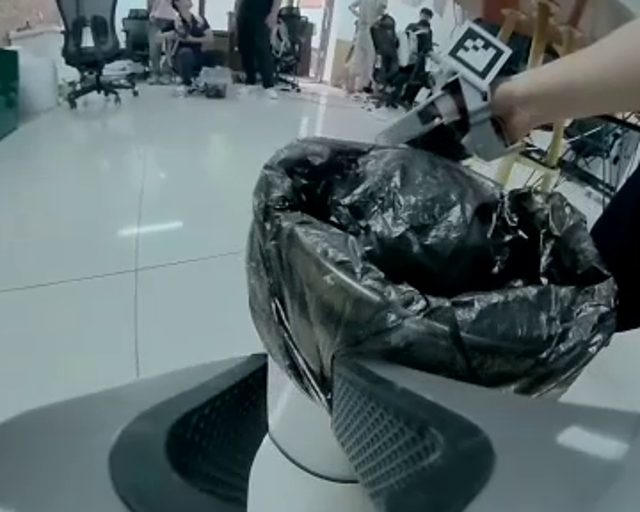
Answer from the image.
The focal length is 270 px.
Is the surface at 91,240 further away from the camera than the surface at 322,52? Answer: nope
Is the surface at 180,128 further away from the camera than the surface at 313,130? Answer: nope
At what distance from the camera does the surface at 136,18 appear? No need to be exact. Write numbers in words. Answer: two hundred forty-seven centimetres
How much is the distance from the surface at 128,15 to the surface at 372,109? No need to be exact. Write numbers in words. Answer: three hundred eighty-eight centimetres
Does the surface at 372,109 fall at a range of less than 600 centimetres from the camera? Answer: yep
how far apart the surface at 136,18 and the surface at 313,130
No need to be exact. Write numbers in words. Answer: three hundred eighty centimetres
